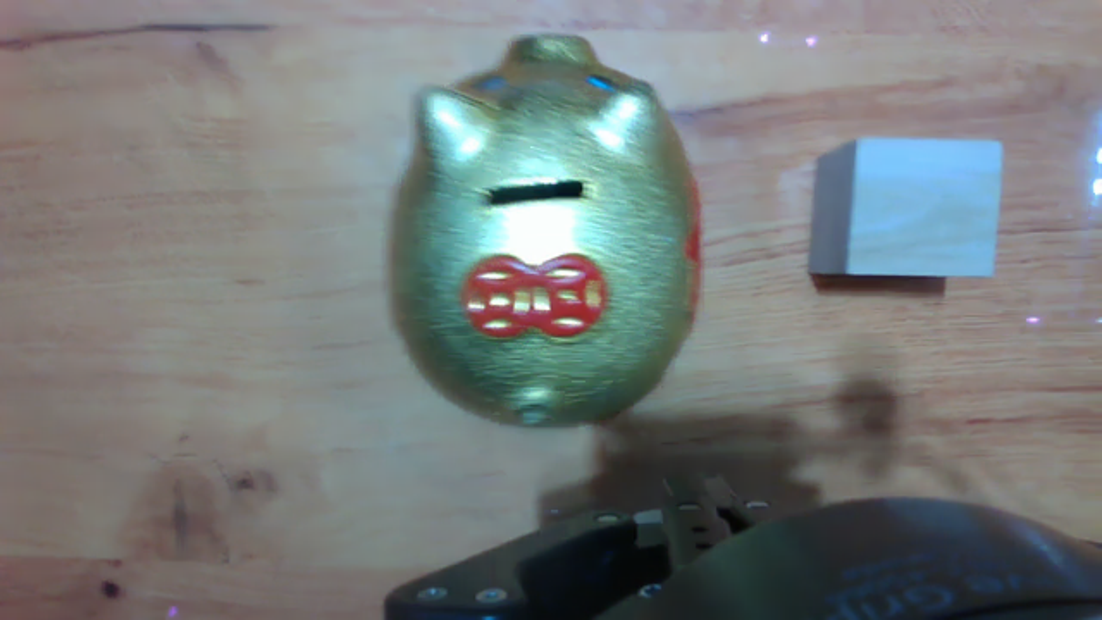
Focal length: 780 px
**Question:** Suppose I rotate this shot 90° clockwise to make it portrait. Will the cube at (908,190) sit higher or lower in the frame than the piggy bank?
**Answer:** Lower.

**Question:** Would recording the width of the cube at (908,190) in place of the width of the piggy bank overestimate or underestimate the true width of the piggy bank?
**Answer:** Underestimate.

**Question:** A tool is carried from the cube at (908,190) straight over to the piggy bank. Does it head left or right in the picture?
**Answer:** Left.

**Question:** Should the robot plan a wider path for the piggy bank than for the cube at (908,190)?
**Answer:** Yes.

